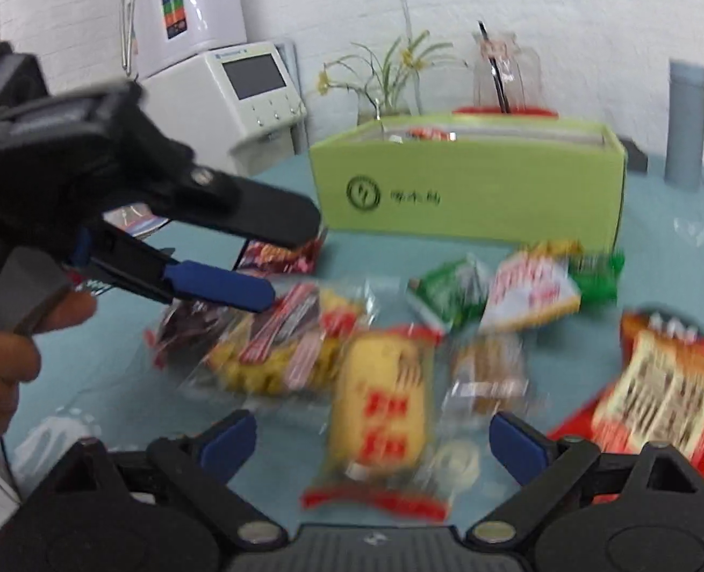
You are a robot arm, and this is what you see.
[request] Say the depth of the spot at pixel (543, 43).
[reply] about 0.593 metres
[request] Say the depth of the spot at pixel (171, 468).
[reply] about 0.070 metres
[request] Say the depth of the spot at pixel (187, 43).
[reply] about 0.711 metres
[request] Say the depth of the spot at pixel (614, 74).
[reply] about 0.550 metres
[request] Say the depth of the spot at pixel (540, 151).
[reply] about 0.273 metres
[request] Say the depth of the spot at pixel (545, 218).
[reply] about 0.300 metres
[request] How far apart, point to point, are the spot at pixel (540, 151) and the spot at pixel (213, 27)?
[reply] about 0.771 metres
